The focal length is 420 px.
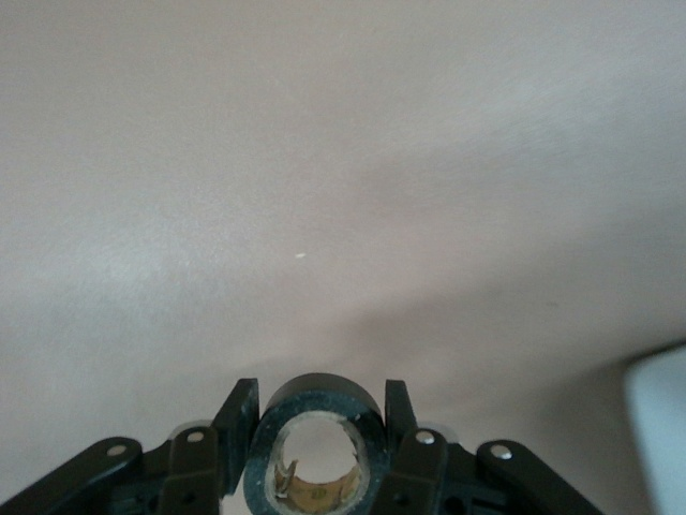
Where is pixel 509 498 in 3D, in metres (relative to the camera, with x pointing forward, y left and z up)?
(0.095, -0.038, -0.054)

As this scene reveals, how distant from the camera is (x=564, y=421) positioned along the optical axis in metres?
0.21

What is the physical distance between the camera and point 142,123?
198mm

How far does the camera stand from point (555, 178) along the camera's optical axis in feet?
0.64

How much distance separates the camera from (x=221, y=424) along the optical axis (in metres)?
0.12

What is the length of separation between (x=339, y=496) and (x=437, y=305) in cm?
9.9

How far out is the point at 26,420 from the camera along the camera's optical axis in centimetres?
21.7

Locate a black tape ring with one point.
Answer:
[313, 452]

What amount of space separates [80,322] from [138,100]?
0.12m

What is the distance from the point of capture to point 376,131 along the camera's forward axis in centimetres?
19.6

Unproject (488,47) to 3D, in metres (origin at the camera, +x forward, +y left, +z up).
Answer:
(0.190, -0.066, 0.099)

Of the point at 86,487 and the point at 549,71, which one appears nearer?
the point at 86,487

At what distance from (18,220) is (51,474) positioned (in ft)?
0.52

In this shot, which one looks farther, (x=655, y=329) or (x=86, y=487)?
(x=655, y=329)

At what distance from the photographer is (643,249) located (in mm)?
199

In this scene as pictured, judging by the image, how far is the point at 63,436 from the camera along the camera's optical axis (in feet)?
0.71

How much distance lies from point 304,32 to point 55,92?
4.84 inches
